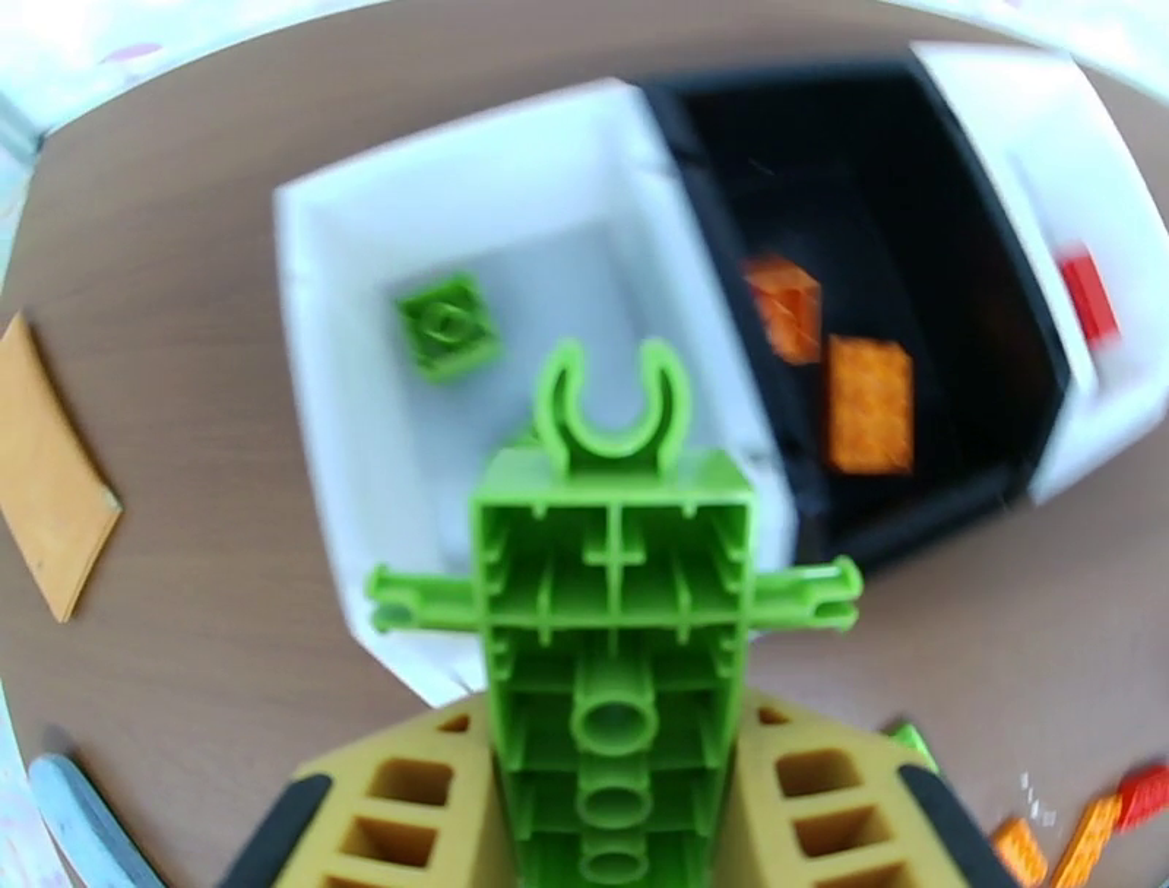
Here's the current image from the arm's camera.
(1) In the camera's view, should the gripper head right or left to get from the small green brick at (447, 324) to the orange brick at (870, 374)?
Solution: right
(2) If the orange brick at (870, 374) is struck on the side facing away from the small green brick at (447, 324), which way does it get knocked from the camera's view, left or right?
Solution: left
